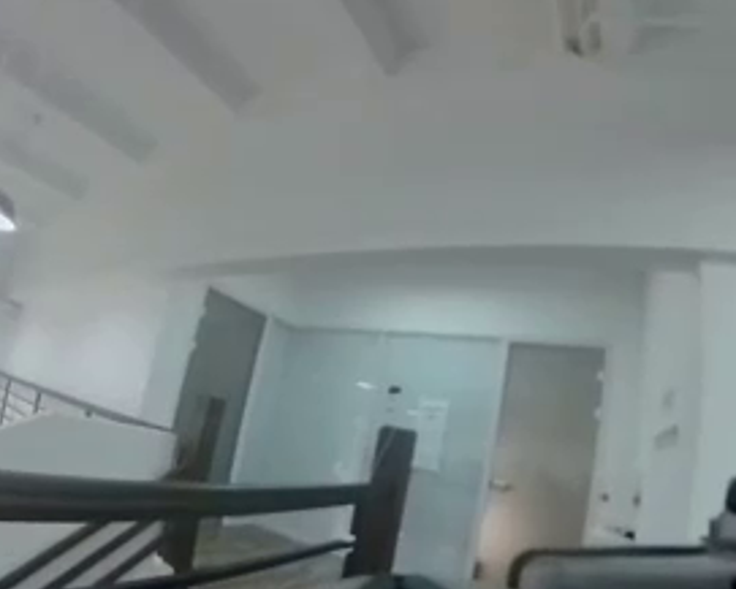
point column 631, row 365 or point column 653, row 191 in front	point column 653, row 191
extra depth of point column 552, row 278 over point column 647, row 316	0.69 m
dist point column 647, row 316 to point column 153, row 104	4.87 m
